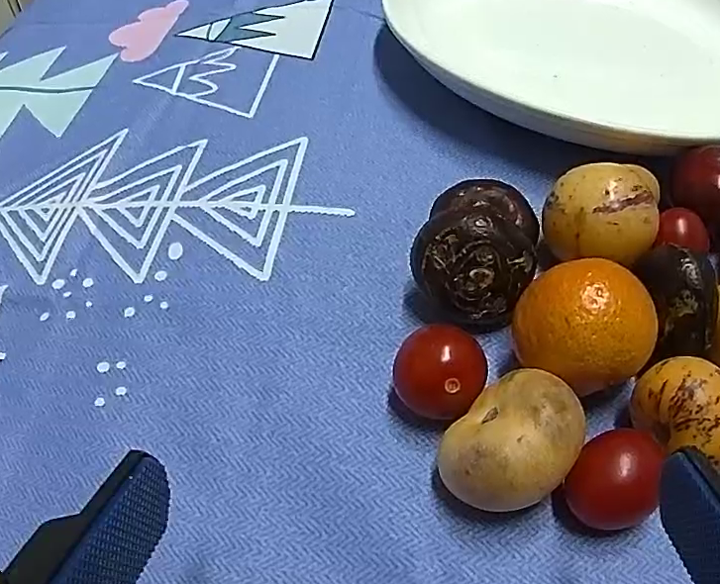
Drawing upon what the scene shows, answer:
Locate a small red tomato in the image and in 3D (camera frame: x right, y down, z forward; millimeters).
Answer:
(615, 480), at (71, 54, 155)

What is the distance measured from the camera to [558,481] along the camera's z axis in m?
0.16

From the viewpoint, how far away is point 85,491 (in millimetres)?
189

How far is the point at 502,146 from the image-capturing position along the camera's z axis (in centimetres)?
28.3

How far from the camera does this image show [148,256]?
25.4 centimetres

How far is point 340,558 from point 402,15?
0.28m

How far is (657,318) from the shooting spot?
0.609 feet

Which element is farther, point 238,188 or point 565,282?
point 238,188

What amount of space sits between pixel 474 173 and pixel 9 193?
24.7cm

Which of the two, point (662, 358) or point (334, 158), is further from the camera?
point (334, 158)

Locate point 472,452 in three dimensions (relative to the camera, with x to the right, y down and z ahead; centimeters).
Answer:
(3.0, 4.4, 16.0)

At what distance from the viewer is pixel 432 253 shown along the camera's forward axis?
20.6cm

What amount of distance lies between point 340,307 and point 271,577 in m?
0.10

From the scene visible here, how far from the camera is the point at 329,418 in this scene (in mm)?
203

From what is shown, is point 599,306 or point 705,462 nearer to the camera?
point 705,462

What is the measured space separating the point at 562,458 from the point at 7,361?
0.22m

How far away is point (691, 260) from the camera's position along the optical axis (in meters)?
0.18

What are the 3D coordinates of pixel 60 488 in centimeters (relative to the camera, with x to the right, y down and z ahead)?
(-10.7, 6.9, 18.9)
